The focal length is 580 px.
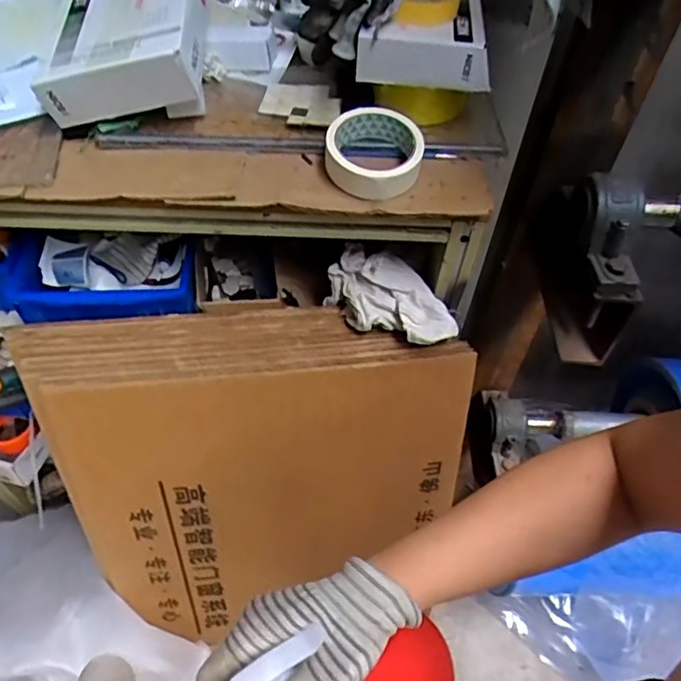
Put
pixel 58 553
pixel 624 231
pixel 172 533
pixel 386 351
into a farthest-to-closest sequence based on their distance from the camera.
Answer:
pixel 58 553 → pixel 172 533 → pixel 386 351 → pixel 624 231

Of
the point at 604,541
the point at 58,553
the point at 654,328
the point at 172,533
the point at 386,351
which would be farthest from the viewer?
the point at 654,328

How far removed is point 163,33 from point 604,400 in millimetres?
1338

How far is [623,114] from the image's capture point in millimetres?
567

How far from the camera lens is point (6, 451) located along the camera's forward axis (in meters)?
0.946

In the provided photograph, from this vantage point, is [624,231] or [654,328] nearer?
[624,231]

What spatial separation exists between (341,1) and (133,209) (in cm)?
28.2

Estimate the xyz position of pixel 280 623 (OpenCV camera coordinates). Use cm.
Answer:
(-3.3, 15.8, 32.3)

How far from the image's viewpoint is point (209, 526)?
2.532ft

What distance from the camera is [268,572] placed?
0.856m

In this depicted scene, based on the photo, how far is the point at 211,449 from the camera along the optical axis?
68.5 cm

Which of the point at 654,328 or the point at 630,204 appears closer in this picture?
the point at 630,204

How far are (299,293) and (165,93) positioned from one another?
26.9cm

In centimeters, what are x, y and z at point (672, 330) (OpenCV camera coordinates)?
(72.9, -2.1, 127.6)

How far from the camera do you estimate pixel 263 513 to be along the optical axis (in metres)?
0.774

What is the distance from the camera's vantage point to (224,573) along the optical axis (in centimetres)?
84.2

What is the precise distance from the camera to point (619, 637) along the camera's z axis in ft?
4.066

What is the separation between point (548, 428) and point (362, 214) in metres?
0.477

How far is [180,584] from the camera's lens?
2.766 ft

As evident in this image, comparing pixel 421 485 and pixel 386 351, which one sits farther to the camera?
pixel 421 485

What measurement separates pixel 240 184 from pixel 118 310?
229mm

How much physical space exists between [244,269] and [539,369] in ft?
3.142

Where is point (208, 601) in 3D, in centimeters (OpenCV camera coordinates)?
(-19.9, 39.3, 87.5)
